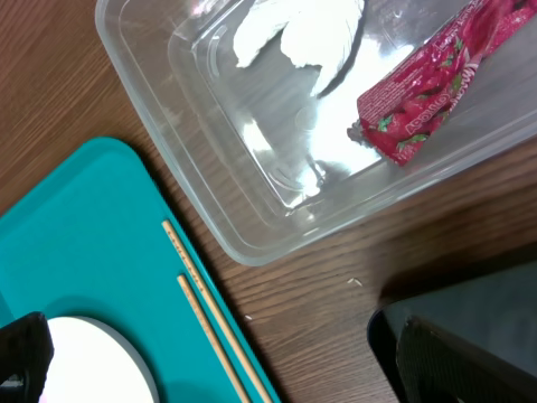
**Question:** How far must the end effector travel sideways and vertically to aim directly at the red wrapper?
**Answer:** 4.3 inches right and 1.3 inches up.

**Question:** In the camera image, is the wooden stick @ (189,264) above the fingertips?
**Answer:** Yes.

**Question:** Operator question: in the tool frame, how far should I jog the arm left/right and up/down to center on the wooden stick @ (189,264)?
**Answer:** It's 1.2 inches left and 4.7 inches down in the gripper's frame.

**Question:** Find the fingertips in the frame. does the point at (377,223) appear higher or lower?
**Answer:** The point at (377,223) is higher in the frame.

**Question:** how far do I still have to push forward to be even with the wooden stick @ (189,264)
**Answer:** I'd say 8.1 inches.

